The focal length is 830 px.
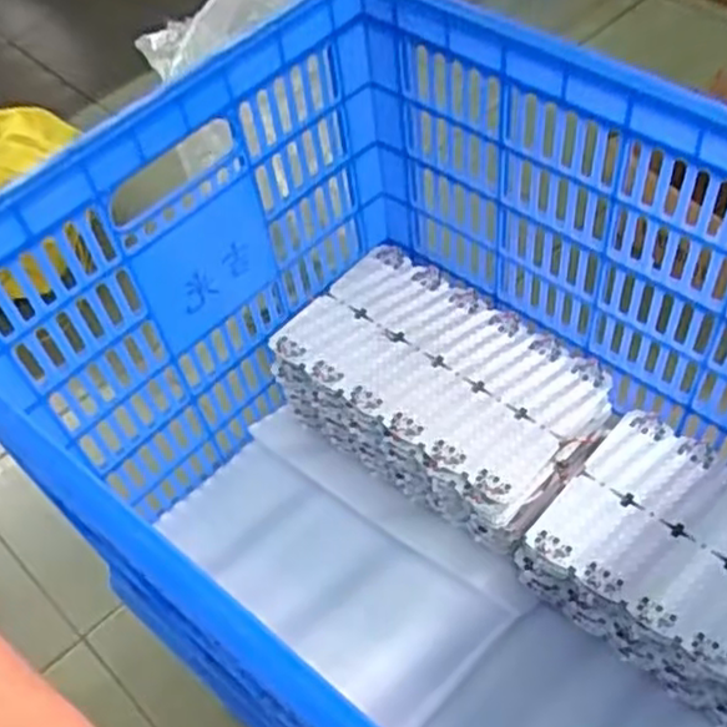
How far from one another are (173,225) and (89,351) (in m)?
0.13

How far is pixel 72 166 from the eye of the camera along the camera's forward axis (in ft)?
2.10

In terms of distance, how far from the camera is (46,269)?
0.66 m

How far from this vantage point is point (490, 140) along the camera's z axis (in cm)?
76.0

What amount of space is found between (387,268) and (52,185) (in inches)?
15.47

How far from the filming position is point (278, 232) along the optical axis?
33.07 inches

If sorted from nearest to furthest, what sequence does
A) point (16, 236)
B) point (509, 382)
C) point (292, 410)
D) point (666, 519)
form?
point (16, 236)
point (666, 519)
point (509, 382)
point (292, 410)

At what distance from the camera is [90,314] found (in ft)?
2.34

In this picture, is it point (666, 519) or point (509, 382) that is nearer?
point (666, 519)

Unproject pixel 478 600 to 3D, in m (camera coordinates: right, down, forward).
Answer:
(0.110, 0.229, 0.773)

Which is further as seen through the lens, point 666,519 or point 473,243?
point 473,243

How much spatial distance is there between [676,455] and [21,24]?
7.642 ft

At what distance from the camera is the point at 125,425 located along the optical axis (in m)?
0.80

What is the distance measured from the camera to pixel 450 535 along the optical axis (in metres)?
0.82

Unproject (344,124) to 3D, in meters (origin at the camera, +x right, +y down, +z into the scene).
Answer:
(-0.016, -0.224, 0.835)

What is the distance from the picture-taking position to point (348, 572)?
0.84 metres

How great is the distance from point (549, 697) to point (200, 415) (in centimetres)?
44.5

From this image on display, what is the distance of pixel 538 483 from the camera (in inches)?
29.89

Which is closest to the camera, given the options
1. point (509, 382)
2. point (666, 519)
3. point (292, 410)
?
point (666, 519)

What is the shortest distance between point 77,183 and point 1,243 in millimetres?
71

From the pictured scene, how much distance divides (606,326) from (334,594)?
38.1 centimetres

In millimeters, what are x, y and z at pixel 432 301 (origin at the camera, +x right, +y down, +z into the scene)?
(75, -63, 905)
